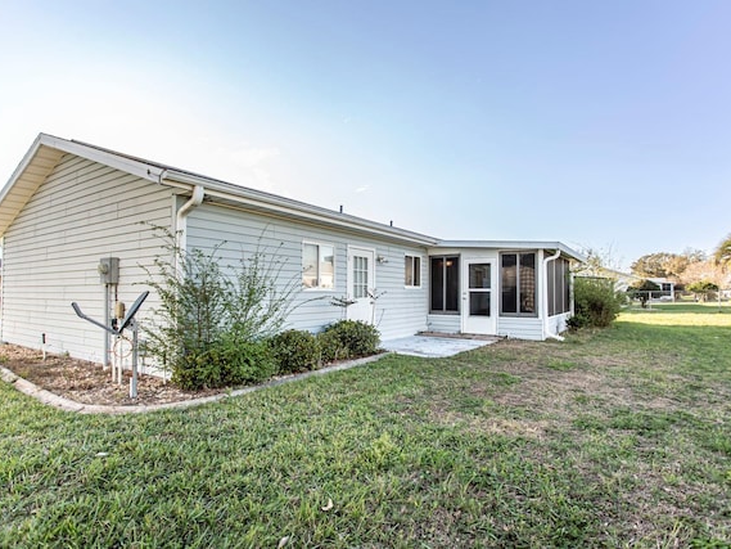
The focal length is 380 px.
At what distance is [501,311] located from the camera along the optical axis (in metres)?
9.98

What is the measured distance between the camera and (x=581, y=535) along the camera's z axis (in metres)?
1.95

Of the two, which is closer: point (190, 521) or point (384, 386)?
point (190, 521)

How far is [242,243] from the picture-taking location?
609 cm

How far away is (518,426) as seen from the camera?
352 centimetres

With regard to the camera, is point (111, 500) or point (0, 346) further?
point (0, 346)

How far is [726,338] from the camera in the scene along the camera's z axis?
947cm

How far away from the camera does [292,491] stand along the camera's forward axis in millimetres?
2349

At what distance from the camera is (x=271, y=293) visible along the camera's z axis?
21.4 ft

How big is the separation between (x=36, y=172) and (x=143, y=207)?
3.80 metres

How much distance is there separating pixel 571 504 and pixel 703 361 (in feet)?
21.4

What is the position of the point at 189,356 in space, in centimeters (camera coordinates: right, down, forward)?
(-224, 105, 486)

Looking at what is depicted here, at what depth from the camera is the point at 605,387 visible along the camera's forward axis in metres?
5.00

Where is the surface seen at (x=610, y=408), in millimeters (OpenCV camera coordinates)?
(2703, 1471, 4104)

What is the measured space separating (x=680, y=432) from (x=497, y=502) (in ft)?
7.67

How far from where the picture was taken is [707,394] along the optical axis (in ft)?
15.2

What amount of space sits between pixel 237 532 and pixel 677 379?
6208 mm

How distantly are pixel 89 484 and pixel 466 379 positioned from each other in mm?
4331

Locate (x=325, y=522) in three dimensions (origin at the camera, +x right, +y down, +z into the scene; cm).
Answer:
(-21, 134, 205)

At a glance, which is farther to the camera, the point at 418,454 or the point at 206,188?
the point at 206,188

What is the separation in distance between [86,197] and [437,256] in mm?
8110

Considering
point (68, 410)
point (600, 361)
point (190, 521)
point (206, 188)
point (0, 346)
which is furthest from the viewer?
point (0, 346)

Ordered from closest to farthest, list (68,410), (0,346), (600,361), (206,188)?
(68,410) < (206,188) < (600,361) < (0,346)
